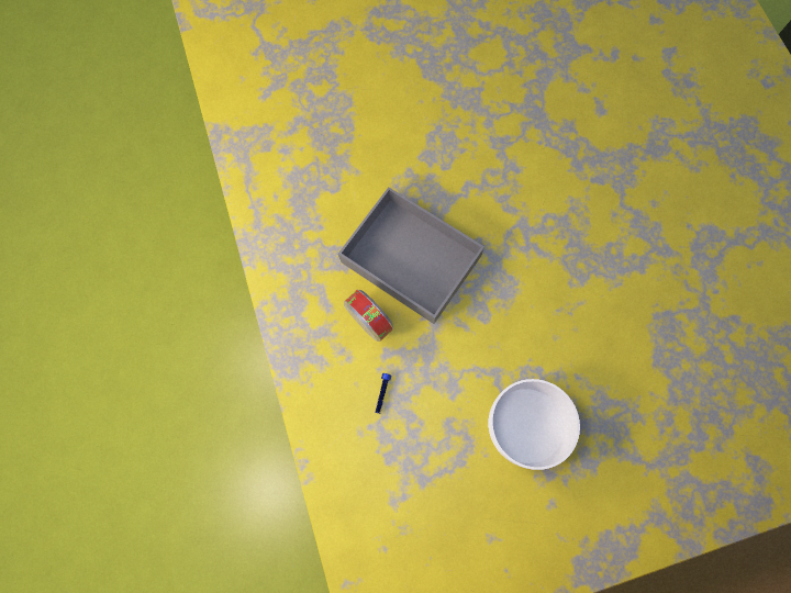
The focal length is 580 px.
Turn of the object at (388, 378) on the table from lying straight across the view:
76°
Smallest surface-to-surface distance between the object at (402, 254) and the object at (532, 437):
15.0cm
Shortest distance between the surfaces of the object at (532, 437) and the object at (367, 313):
18.8cm
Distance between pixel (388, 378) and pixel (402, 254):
21.1cm
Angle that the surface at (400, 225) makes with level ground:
0°
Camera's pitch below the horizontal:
74°
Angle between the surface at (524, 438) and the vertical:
90°
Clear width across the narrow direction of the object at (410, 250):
13.5cm
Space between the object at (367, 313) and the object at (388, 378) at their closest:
5.1cm
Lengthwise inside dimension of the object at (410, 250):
18.1cm
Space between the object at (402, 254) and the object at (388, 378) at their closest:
10.8cm
